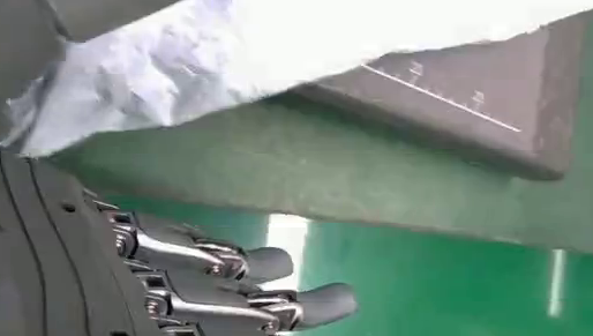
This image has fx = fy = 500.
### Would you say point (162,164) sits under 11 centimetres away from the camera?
No

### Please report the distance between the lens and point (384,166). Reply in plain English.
Point (384,166) has a depth from the camera of 26.5 centimetres.

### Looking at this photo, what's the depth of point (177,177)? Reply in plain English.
Seen from the camera, point (177,177) lies at a depth of 20.9 centimetres.

